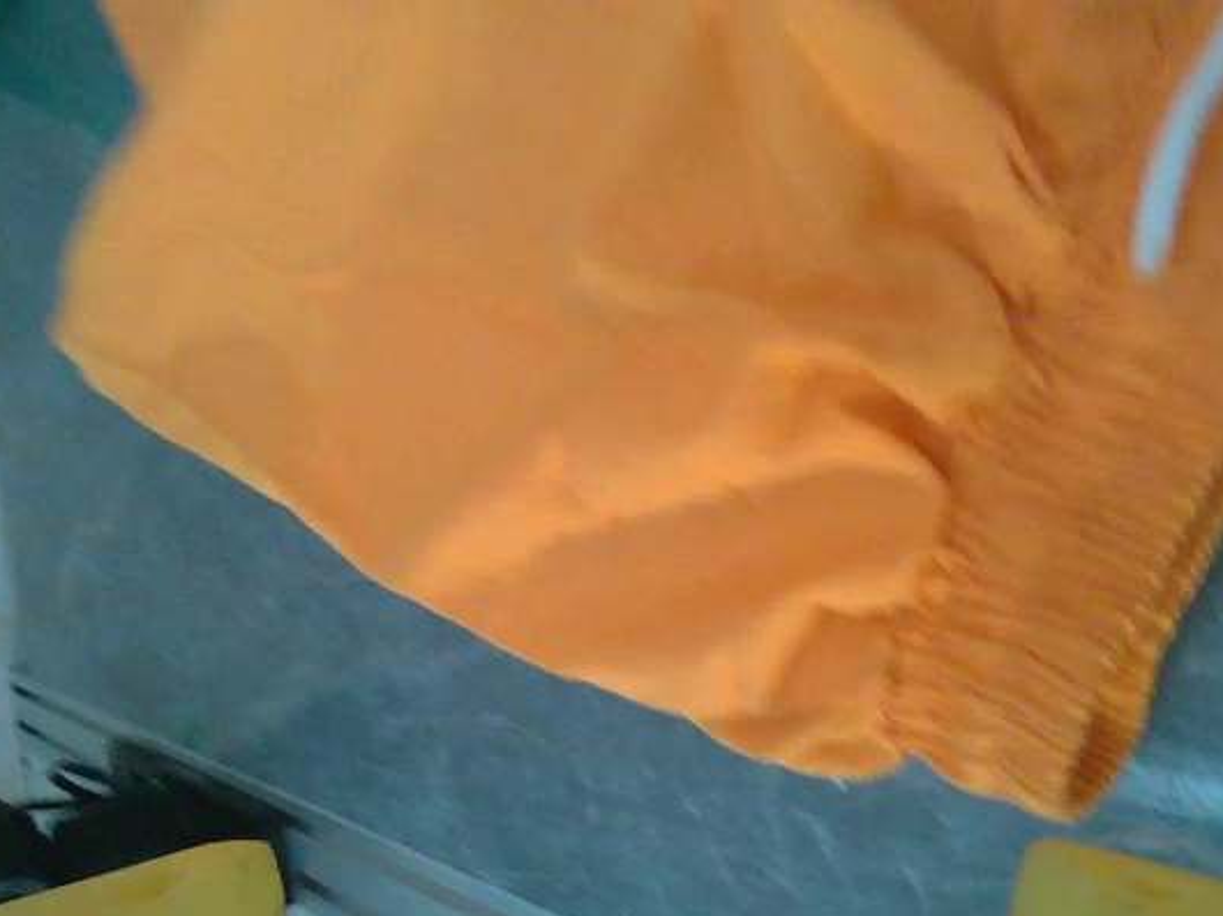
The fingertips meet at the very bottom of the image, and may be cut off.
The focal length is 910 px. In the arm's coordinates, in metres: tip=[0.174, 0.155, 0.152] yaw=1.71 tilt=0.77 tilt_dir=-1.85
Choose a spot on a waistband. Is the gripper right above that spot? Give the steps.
Waistband: pixel (1076, 577)
Spot straight below the gripper: (1023, 658)
Error right in the image ≈ 0.007 m
Error up in the image ≈ 0.015 m
Image right, in the arm's axes = (cos(yaw), sin(yaw)) = (cos(1.71), sin(1.71)) = (-0.139, 0.990)
Image up, in the arm's axes = (-sin(yaw), cos(yaw)) = (-0.990, -0.139)
Move = error right × image right + error up × image up = 0.007 × (-0.139, 0.990) + 0.015 × (-0.990, -0.139) = (-0.016, 0.005) m
Target = tip + move = (0.174, 0.155) + (-0.016, 0.005) = (0.158, 0.160) m
Distance to move = √((-0.016)² + 0.005²) = 0.017 m
Lined up (within 0.02 m)? 0.017 < 0.02, so yes
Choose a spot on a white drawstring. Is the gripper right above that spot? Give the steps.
White drawstring: pixel (1191, 139)
Spot straight below the gripper: (1023, 658)
Error right in the image ≈ 0.022 m
Error up in the image ≈ 0.091 m
Image right, in the arm's axes = (cos(yaw), sin(yaw)) = (cos(1.71), sin(1.71)) = (-0.139, 0.990)
Image up, in the arm's axes = (-sin(yaw), cos(yaw)) = (-0.990, -0.139)
Move = error right × image right + error up × image up = 0.022 × (-0.139, 0.990) + 0.091 × (-0.990, -0.139) = (-0.093, 0.009) m
Target = tip + move = (0.174, 0.155) + (-0.093, 0.009) = (0.081, 0.164) m
Distance to move = √((-0.093)² + 0.009²) = 0.093 m
Lined up (within 0.02 m)? 0.093 ≥ 0.02, so no
